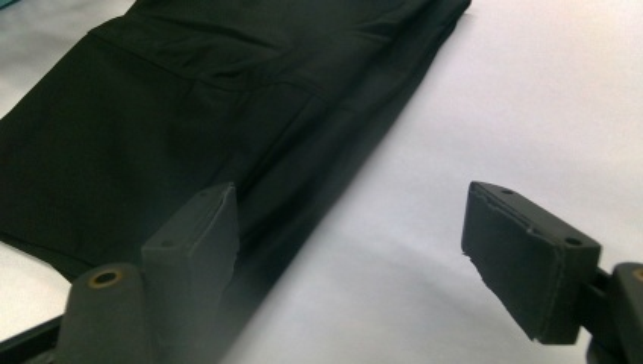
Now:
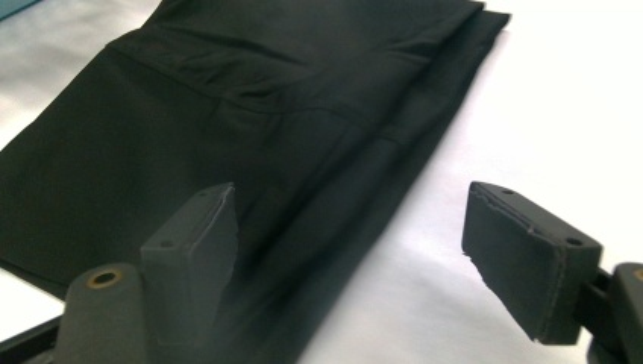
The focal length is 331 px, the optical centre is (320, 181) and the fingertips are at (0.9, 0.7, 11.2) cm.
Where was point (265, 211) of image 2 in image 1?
[232, 176]
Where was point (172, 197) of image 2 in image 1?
[148, 168]
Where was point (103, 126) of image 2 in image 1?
[88, 104]
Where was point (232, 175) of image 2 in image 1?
[202, 145]
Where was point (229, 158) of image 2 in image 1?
[201, 132]
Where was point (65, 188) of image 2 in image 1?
[51, 160]
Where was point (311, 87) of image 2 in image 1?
[277, 65]
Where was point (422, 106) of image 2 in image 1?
[381, 81]
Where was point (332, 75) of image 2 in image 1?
[299, 56]
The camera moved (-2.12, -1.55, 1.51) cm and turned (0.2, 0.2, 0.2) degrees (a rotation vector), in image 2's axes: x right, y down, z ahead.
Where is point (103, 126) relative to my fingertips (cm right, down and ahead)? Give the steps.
Match in image 1: (88, 104)
Lens distortion: small
Without the rotation = (88, 104) rotated by (-0.2, -0.2, -0.2) degrees = (86, 106)
Disparity in y = 106 - 126 = -20 px
Pixels from centre = 106 - 181 = -75 px
Depth = (focal length * move down - pixels from centre * move ahead) / disparity = (331 * (-1.55) - (-75) * 1.51) / (-20) = (-513.05 - (-113.25)) / (-20) = -399.8 / (-20) = 20.0 cm
Right of the camera ≈ -13.3 cm
Down from the camera ≈ -3.4 cm
Offset = (right, down, depth) - fingertips = (-13.3, -3.4, 20.0) - (0.9, 0.7, 11.2) = (-14.2, -4.1, 8.8) cm
Between the fingers? no
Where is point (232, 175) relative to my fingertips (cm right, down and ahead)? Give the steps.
Match in image 1: (202, 145)
Lens distortion: small
Without the rotation = (202, 145) rotated by (-0.2, -0.2, -0.2) degrees = (201, 147)
Disparity in x = 201 - 232 = -31 px
Pixels from centre = 201 - 320 = -119 px
Depth = (focal length * move right - pixels from centre * move ahead) / disparity = (331 * (-2.12) - (-119) * 1.51) / (-31) = (-701.72 - (-179.69)) / (-31) = -522.03 / (-31) = 16.8 cm
Right of the camera = (x - centre x) * depth / focal length = (232 - 320) * 16.8 / 331 = -4.5 cm
Down from the camera = (y - centre y) * depth / focal length = (175 - 181) * 16.8 / 331 = -0.3 cm
Offset = (right, down, depth) - fingertips = (-4.5, -0.3, 16.8) - (0.9, 0.7, 11.2) = (-5.4, -1.0, 5.6) cm
Between the fingers? no
